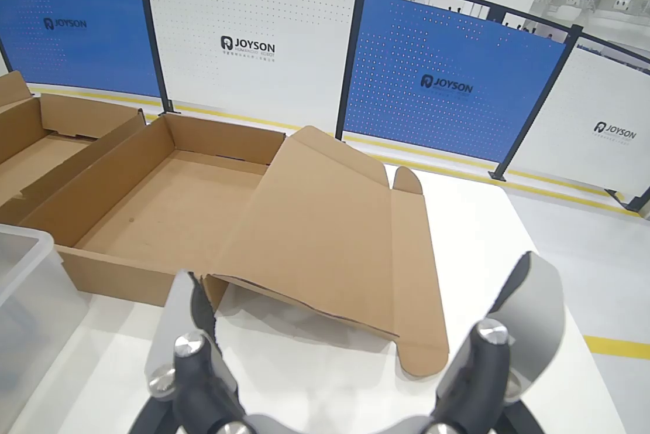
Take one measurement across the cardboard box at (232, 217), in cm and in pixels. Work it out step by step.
True size ≈ 48.1 cm
Endpoints: (76, 177), (435, 269)
Apparent size = √((435 − 76)² + (269 − 177)²) = 371 px
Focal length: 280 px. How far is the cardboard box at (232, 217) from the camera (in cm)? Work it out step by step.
Depth = focal length × true size ÷ apparent size = 280 × 48.1 ÷ 371 = 36.3 cm
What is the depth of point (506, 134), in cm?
228.1
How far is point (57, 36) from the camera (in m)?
1.966
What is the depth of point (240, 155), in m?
0.501
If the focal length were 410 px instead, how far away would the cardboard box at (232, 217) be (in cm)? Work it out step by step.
Depth = focal length × true size ÷ apparent size = 410 × 48.1 ÷ 371 = 53.2 cm
